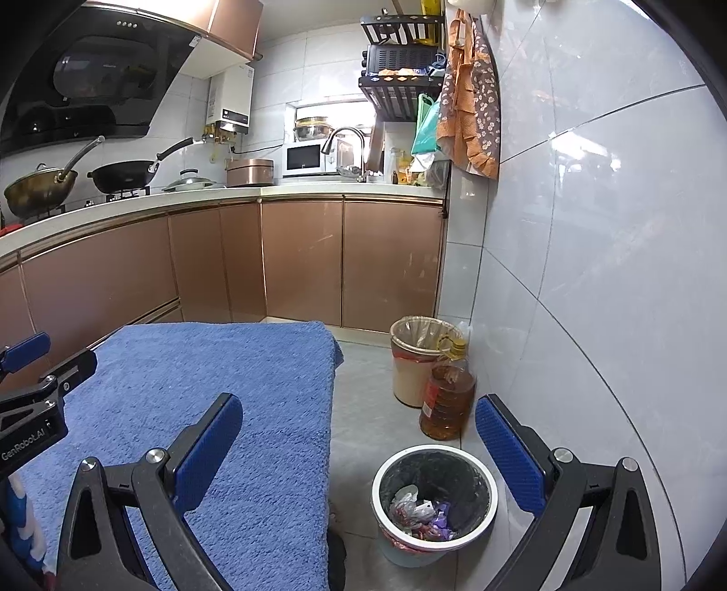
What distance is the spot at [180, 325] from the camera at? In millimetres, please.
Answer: About 579 millimetres from the camera.
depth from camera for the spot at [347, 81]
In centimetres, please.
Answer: It's about 139.7 centimetres away.
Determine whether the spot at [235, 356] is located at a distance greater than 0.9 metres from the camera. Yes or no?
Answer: no
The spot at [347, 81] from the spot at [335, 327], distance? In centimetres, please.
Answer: Just about 164.8 centimetres.
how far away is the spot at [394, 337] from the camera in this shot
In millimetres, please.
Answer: The spot at [394, 337] sits about 968 millimetres away.
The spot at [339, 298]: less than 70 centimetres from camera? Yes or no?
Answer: no
